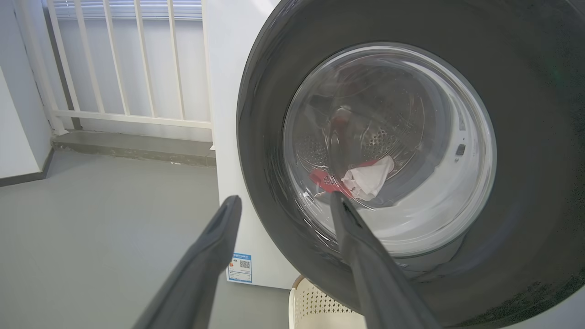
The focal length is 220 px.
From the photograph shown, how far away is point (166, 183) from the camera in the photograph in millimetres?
1022

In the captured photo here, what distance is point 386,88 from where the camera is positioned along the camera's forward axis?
1.330 ft

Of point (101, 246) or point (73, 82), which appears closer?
point (101, 246)

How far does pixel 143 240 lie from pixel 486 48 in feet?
3.16

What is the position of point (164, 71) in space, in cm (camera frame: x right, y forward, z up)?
(-59.7, 105.9, 41.0)

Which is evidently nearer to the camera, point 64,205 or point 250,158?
point 250,158

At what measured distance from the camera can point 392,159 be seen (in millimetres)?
477

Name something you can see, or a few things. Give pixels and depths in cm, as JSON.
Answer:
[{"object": "white railing", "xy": [114, 114], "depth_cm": 117.5}]

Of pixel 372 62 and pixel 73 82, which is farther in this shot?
pixel 73 82

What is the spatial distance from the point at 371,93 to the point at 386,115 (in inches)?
2.21

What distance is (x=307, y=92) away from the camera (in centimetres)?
39.7

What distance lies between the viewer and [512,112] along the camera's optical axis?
317 millimetres

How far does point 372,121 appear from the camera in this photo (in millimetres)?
452

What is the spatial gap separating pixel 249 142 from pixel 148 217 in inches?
26.37

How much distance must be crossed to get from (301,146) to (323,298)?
36.5cm

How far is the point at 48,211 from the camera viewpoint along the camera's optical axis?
31.82 inches

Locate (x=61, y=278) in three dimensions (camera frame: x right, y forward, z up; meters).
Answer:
(-0.621, 0.577, -0.330)

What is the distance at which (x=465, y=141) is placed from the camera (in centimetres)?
40.5
